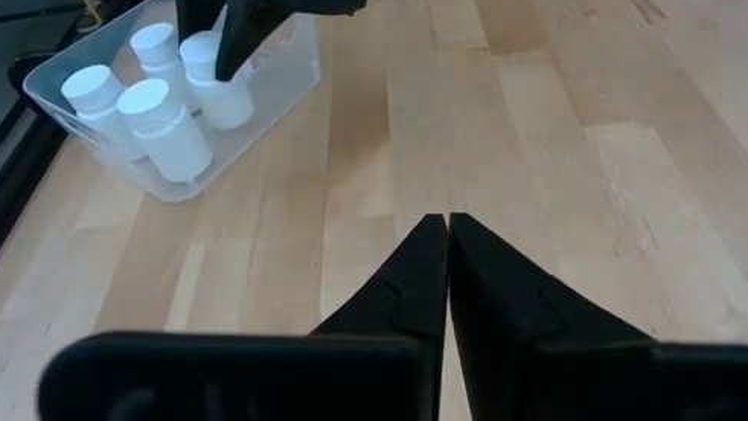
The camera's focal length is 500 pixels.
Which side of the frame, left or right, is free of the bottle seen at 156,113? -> right
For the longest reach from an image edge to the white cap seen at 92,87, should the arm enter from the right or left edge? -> right
